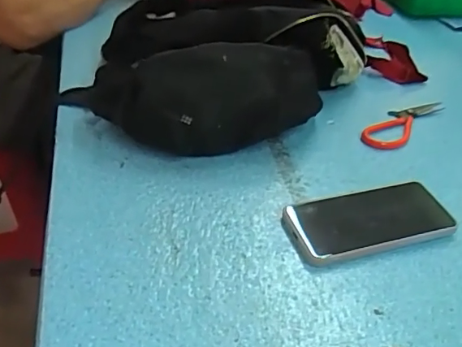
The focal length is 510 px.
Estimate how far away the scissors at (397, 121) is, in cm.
66.7
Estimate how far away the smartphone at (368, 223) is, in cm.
50.5
